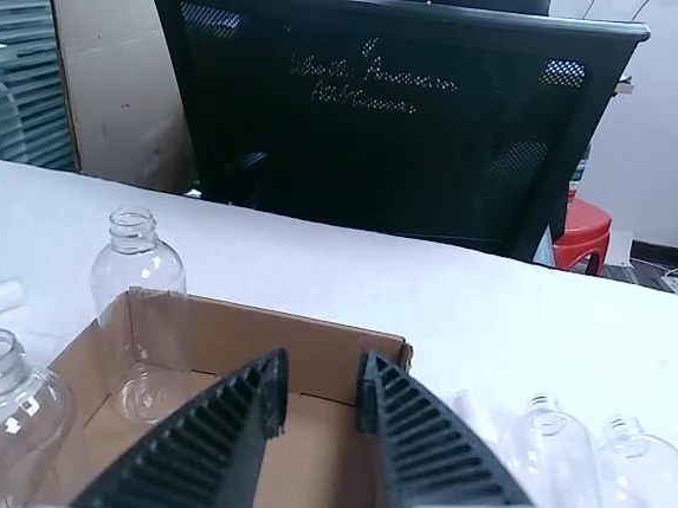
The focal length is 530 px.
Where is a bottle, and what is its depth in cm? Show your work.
Location: (137, 278)
Edge pixels: (97, 317), (184, 311)
Size in pixels = √((184 - 97)² + (317 - 311)²) = 87 px
True size ≈ 4.4 cm
Depth = focal length × true size / size in pixels = 530 × 4.4 / 87 = 26.8 cm
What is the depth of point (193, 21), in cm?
58.5
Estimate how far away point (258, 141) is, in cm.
67.9
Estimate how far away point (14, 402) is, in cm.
17.4
